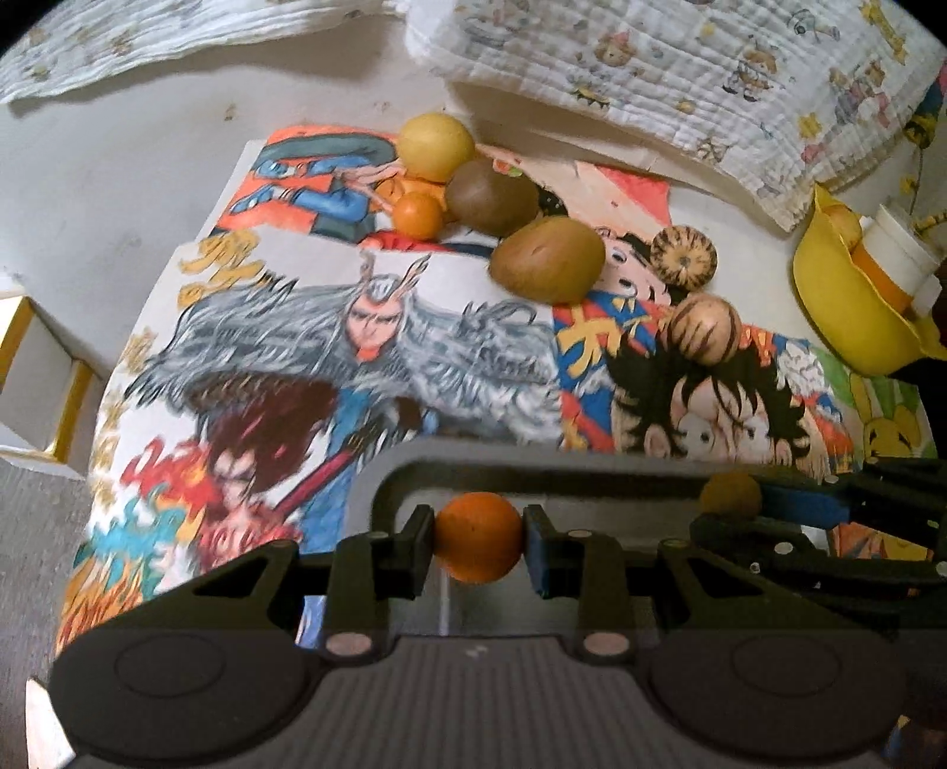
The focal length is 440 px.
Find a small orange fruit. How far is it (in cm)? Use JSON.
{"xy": [478, 530], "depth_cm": 13.9}
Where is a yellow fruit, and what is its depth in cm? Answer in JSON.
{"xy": [432, 145], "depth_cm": 27.8}
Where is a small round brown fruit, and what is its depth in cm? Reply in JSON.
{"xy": [705, 326], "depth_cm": 25.0}
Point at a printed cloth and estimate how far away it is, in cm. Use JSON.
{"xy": [281, 356], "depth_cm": 21.4}
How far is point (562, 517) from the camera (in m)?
0.209
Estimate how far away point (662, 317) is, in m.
0.293
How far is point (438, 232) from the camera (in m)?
0.275
